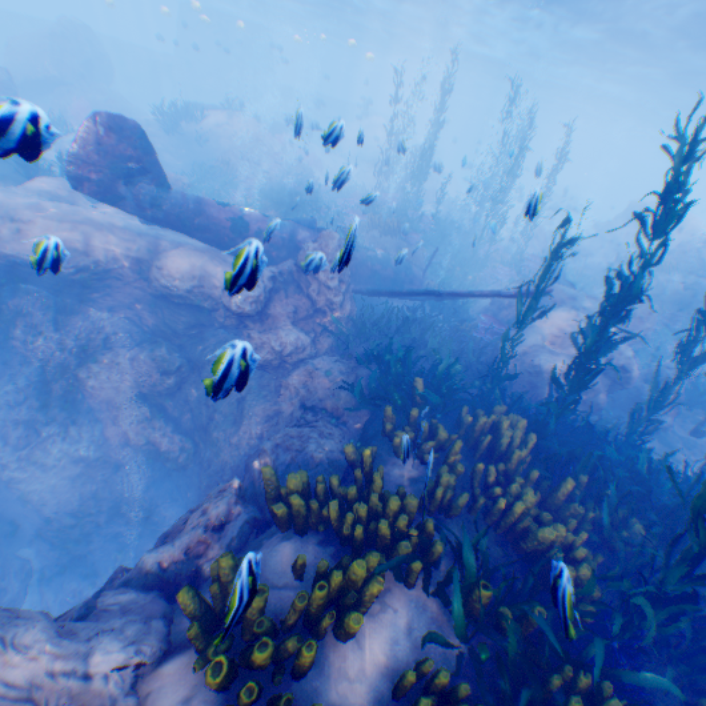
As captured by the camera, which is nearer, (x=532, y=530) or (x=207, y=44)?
(x=532, y=530)

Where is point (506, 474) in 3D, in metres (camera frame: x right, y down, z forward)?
(2.28, 1.81, 6.25)

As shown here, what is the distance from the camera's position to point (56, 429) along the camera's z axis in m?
11.5

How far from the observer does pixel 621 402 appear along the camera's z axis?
38.7ft

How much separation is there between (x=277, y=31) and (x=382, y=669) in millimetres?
71760

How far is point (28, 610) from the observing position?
3.67 meters

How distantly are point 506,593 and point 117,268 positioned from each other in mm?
11299

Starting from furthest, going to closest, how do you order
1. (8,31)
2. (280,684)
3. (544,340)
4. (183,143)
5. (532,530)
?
(8,31) → (183,143) → (544,340) → (532,530) → (280,684)

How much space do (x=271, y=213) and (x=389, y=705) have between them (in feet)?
44.9

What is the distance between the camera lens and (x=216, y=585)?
393 cm

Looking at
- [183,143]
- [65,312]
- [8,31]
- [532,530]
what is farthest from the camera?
[8,31]

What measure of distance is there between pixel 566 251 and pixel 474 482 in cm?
3118

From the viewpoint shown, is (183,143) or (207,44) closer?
(183,143)

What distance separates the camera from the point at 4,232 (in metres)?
10.4

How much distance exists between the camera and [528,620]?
4.10 metres

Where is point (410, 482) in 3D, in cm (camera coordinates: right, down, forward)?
(81, 181, 587)

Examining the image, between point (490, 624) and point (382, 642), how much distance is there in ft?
4.04

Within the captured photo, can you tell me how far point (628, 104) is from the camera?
131ft

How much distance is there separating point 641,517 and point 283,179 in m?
22.5

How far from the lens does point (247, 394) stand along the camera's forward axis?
10.2 metres

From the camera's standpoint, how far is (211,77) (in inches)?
1757

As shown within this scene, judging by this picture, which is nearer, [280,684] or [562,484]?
[280,684]

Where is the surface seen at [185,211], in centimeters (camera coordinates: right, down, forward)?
(-405, -343, 1044)
